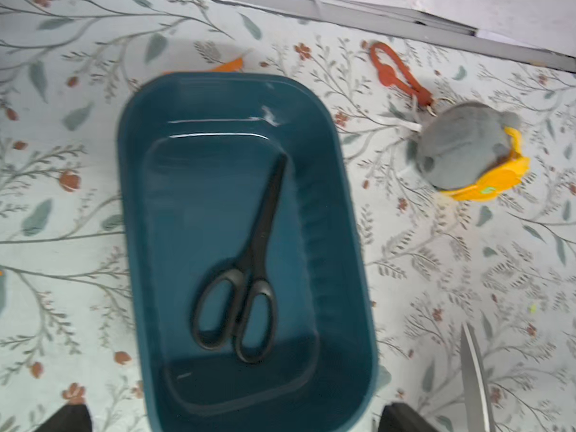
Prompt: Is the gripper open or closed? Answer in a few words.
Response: It is open.

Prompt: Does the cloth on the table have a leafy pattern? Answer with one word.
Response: Yes

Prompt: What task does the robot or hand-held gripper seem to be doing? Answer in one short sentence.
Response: It seems to be putting scissors into a container or taking them out.

Prompt: Say whether the dark teal storage box at (348, 252) is less than 8 centimeters from the pincer tips.
Response: no

